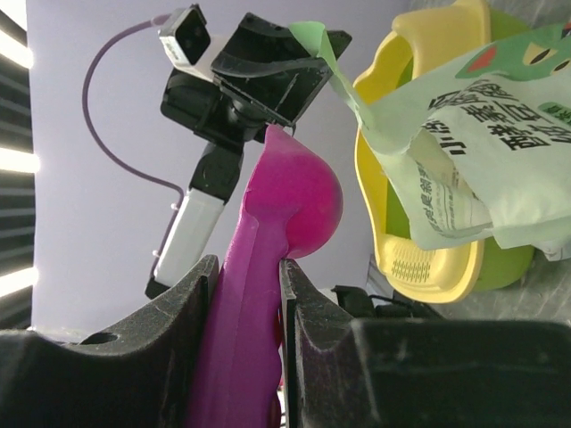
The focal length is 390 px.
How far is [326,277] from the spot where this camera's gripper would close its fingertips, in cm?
85.4

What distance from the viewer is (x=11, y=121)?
9.362ft

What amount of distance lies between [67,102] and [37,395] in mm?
1031

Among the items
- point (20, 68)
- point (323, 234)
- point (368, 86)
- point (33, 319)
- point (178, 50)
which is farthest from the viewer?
point (20, 68)

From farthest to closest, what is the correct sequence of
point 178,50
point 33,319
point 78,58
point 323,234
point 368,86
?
1. point 33,319
2. point 78,58
3. point 368,86
4. point 178,50
5. point 323,234

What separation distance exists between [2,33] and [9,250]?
1611 millimetres

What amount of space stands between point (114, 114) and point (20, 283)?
2640 millimetres

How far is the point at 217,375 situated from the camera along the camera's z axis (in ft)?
0.30

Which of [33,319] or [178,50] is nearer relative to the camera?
[178,50]

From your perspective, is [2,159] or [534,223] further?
[2,159]

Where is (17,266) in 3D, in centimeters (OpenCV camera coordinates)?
(-219.9, 42.8, 304.4)

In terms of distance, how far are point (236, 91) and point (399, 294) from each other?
0.54m

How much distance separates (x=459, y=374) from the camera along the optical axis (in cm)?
3.3

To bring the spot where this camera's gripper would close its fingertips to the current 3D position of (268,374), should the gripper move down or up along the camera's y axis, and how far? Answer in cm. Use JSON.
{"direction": "down", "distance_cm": 2.2}

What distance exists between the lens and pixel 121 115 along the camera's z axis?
2.939 ft

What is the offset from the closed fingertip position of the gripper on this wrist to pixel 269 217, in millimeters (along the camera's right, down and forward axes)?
(6, -17, 12)

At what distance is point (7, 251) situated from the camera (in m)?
2.93

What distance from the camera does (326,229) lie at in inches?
7.11

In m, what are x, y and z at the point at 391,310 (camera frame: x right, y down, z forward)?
(0.184, 0.170, 0.689)

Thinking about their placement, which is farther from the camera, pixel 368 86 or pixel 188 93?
pixel 368 86

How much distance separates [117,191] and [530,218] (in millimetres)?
921

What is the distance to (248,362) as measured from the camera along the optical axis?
9.6 cm

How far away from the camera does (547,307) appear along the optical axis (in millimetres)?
400

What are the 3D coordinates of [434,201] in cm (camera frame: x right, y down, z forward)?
(10.4, -0.8, 27.4)

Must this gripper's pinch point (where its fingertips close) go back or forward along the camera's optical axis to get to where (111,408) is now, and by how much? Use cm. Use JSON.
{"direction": "back", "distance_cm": 9.8}

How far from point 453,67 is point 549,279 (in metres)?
0.24

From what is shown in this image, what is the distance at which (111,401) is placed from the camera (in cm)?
5.1
